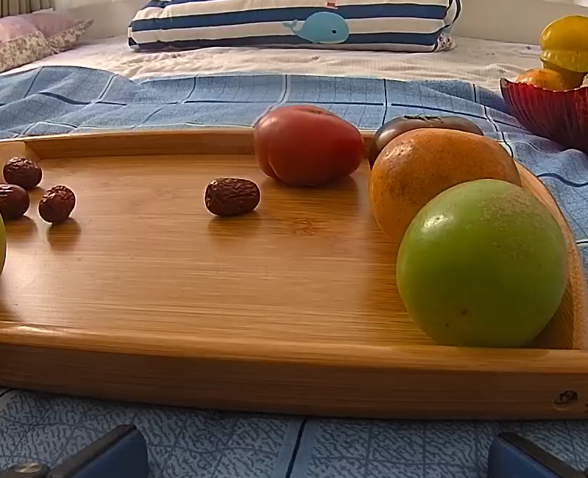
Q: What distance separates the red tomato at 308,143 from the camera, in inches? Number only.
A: 12.1
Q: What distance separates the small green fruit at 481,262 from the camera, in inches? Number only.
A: 6.1
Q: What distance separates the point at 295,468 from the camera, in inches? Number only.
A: 5.6
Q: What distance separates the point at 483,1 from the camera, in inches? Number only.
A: 56.5
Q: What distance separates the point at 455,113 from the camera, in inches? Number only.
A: 21.0
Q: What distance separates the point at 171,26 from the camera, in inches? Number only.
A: 44.3
